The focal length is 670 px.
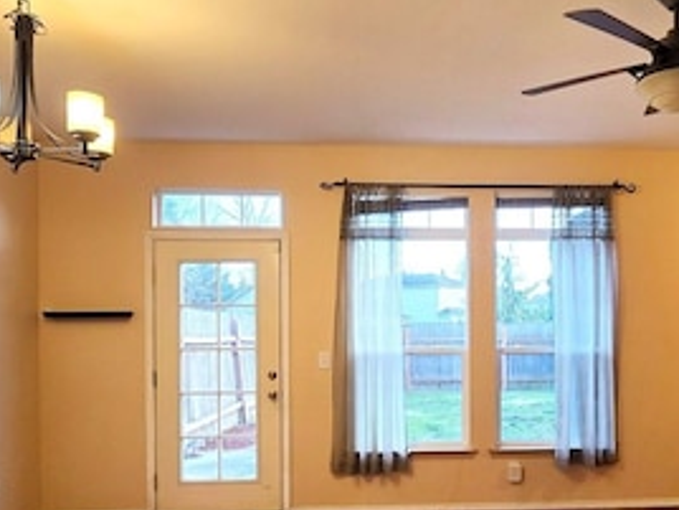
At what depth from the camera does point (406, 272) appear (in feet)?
16.6

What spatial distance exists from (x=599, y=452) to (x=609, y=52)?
2.84 m

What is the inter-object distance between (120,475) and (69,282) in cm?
143

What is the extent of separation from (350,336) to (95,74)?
2.20m

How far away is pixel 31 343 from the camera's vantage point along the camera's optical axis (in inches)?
202

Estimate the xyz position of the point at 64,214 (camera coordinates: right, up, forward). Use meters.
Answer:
(-1.88, 0.22, 5.33)

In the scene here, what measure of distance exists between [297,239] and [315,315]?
57cm

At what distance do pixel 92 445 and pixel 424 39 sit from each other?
368 centimetres

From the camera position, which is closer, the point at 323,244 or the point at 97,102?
the point at 97,102

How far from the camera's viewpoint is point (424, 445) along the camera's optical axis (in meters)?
4.86

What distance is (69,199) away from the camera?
5.34 meters

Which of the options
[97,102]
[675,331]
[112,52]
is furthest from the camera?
[675,331]

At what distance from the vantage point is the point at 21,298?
5.05 metres

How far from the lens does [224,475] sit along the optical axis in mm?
4965

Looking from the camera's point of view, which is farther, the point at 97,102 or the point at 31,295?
the point at 31,295

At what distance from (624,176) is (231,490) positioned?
12.3 ft

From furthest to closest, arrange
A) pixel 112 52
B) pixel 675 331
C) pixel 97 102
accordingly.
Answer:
pixel 675 331 > pixel 112 52 > pixel 97 102

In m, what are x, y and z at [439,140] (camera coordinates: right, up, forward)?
(0.76, 0.79, 4.96)

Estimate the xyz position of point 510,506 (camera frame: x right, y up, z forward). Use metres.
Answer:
(1.28, -1.88, 4.66)

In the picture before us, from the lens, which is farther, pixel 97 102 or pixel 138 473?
pixel 138 473

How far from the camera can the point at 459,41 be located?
3267 mm

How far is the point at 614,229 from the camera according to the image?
4.85 metres

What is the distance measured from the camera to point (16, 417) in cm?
486
